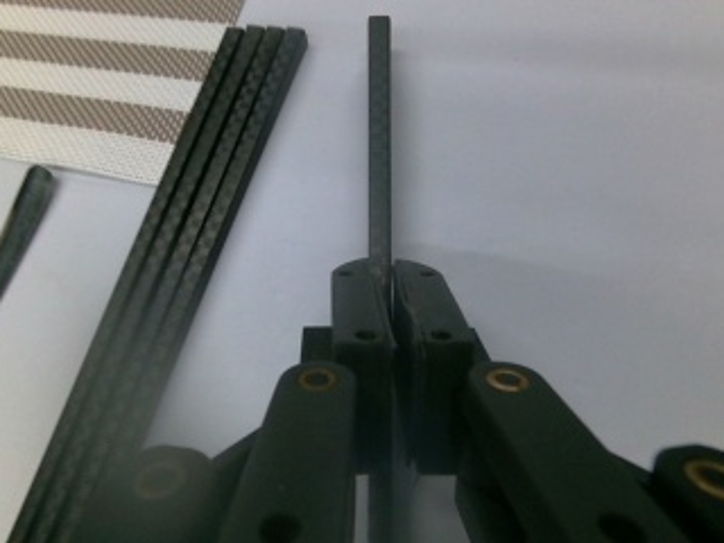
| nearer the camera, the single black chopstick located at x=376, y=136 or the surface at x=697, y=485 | The surface at x=697, y=485 |
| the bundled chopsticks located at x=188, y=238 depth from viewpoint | 12.8 cm |
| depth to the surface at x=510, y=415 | 6.4 cm |
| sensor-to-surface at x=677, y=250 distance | 11.5 cm |
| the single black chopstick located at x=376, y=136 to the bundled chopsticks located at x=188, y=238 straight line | 5.6 cm |
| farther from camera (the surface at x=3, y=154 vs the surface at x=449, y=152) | The surface at x=3, y=154 |
